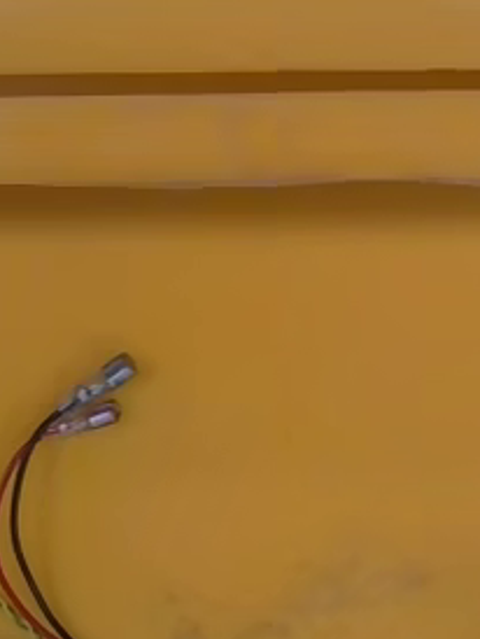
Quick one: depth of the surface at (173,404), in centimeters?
24.2 cm
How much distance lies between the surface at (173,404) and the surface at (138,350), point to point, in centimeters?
1.7 cm
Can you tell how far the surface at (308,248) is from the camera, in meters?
0.234 m
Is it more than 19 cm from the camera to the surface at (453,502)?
yes
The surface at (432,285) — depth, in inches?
9.3 in
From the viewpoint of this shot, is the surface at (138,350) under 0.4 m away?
yes
